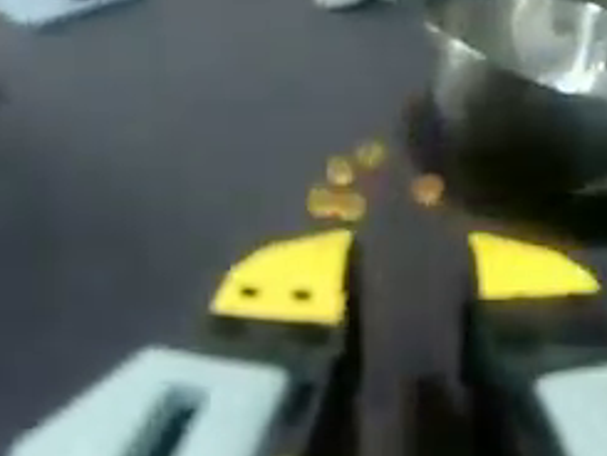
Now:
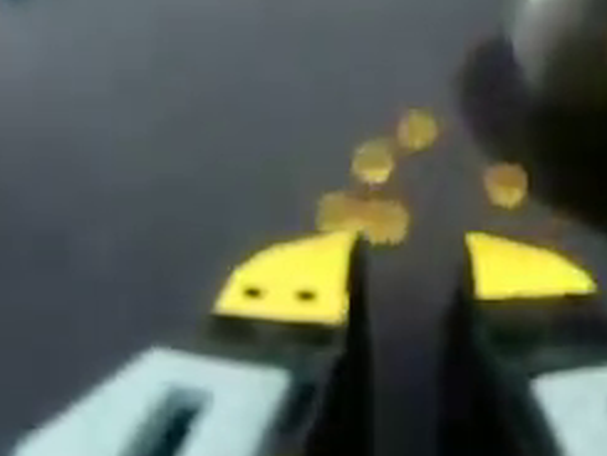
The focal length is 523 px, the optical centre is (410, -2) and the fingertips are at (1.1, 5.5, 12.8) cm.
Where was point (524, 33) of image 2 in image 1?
[444, 91]
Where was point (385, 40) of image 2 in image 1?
[344, 90]
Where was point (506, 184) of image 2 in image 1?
[426, 189]
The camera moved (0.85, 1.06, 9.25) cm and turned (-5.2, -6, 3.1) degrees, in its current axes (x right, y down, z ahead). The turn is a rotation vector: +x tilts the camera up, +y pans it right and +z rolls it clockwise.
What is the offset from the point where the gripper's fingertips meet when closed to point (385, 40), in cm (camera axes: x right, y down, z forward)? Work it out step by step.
In image 1: (344, 90)
Lens distortion: small
With the camera's turn undone = (344, 90) rotated by (5.2, 6, -3.1) degrees = (403, 43)
Shift in x = 403 − 385 = 18 px
Pixels from centre = 403 − 410 = -7 px
Depth = (focal length × move right − pixels from centre × move ahead) ÷ shift = (523 × 0.85 − (-7) × 9.25) ÷ 18 = (444.55 − (-64.75)) ÷ 18 = 509.3 ÷ 18 = 28.3 cm
Right of the camera = (x − centre x) × depth ÷ focal length = (385 − 410) × 28.3 ÷ 523 = -1.4 cm
Down from the camera = (y − centre y) × depth ÷ focal length = (40 − (-2)) × 28.3 ÷ 523 = 2.3 cm
From the fingertips = (right, down, depth) − fingertips = (-1.4, 2.3, 28.3) − (1.1, 5.5, 12.8) = (-2.5, -3.2, 15.5) cm
Between the fingers? no
